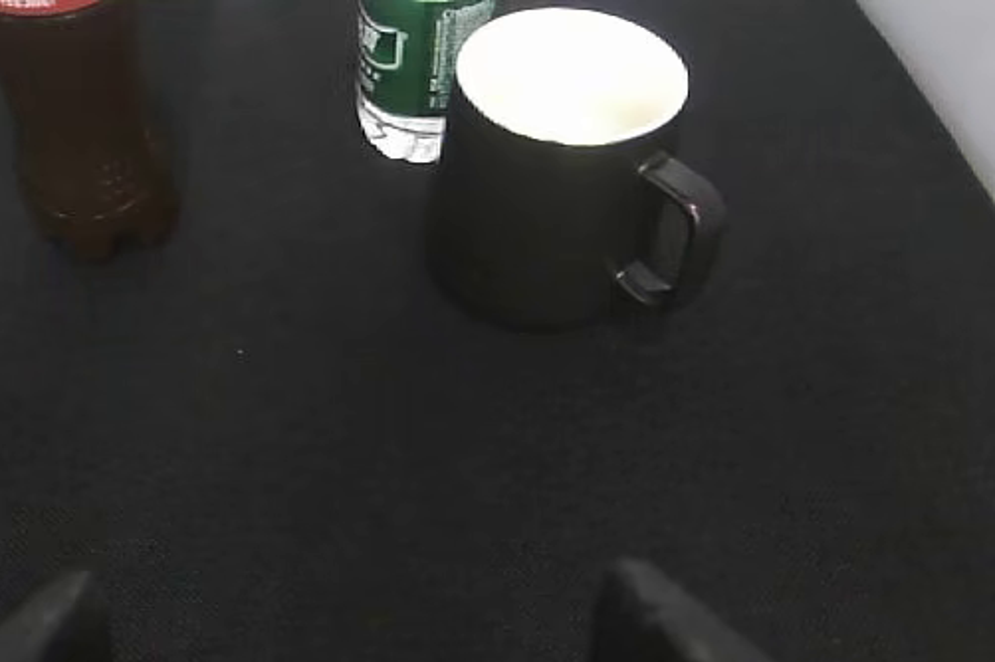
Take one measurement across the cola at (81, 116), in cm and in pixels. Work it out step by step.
Physical size ~ 5.2 cm
Opposite edges: (15, 136), (149, 96)
Apparent size = sqrt((149 - 15)**2 + (136 - 96)**2) = 140 px
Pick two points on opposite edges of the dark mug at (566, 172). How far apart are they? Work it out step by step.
Physical size ~ 10.2 cm
Opposite edges: (443, 147), (723, 204)
Apparent size = sqrt((723 - 443)**2 + (204 - 147)**2) = 286 px
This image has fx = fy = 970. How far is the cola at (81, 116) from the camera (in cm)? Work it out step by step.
Depth = focal length * physical size / apparent size = 970 * 5.2 / 140 = 36.0 cm
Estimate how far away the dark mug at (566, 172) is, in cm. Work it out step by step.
Depth = focal length * physical size / apparent size = 970 * 10.2 / 286 = 34.6 cm
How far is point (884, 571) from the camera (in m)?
0.32
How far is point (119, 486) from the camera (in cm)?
34.2
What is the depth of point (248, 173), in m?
0.44
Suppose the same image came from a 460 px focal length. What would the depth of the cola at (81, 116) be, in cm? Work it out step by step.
Depth = focal length * physical size / apparent size = 460 * 5.2 / 140 = 17.1 cm
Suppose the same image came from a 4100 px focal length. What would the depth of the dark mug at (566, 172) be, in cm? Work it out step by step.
Depth = focal length * physical size / apparent size = 4100 * 10.2 / 286 = 146.2 cm
